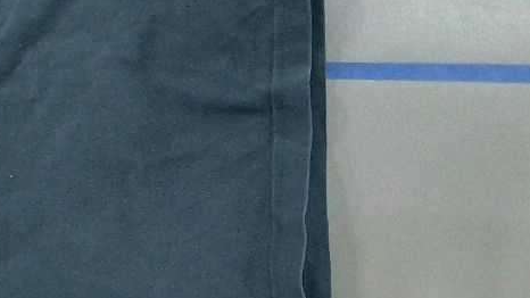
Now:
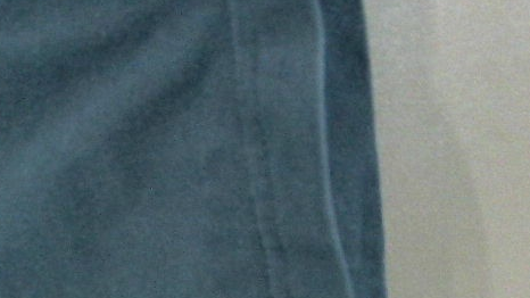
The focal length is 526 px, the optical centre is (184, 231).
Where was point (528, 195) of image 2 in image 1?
out of view
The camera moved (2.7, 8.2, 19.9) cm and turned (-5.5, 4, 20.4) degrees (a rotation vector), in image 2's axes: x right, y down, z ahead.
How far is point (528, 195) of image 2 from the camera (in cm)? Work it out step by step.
Match in image 1: out of view, so can't triangulate
Depth by eye ≈ 12.5 cm
